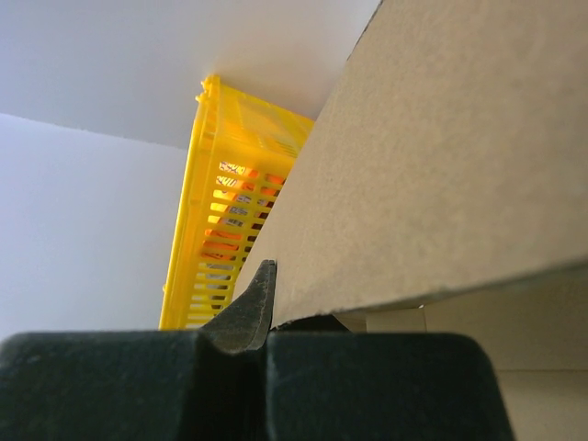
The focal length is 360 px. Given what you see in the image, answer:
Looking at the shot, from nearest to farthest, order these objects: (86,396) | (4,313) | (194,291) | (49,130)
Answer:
(86,396)
(194,291)
(4,313)
(49,130)

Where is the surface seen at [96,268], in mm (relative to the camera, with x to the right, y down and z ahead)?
(-414, 96, 740)

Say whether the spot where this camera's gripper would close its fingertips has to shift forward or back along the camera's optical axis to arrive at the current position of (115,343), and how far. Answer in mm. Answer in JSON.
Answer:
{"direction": "back", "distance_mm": 115}

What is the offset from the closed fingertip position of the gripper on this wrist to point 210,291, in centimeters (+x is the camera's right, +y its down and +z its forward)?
(-10.0, 6.6, 29.8)

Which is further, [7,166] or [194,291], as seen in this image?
[7,166]

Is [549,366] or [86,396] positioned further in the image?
[549,366]

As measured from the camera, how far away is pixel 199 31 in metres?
0.599

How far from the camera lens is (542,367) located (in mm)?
230

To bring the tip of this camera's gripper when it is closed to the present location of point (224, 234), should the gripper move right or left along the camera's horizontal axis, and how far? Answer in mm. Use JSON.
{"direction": "left", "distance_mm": 77}

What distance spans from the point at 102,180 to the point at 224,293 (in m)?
0.530

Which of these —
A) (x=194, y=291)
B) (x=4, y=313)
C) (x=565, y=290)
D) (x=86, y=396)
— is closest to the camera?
(x=86, y=396)

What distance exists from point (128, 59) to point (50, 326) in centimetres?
52.0

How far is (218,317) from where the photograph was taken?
0.090 meters

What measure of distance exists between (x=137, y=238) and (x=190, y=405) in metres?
0.829

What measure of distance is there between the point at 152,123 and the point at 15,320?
47.6 cm

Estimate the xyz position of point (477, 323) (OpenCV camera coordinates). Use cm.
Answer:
(14.3, 8.0, 28.4)

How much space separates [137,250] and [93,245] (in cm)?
8.7

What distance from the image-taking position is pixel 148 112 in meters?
0.779

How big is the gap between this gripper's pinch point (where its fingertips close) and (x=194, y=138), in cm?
24.3

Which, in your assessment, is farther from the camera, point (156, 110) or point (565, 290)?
point (156, 110)

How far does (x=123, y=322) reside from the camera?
72.1 centimetres

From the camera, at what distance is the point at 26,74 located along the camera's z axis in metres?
0.673

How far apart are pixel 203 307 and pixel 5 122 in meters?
0.689

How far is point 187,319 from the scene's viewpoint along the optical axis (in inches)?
17.96

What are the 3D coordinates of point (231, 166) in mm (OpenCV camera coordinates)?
(-69, -59, 383)

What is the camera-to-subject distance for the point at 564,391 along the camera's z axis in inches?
8.46

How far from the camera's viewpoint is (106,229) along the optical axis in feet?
2.543
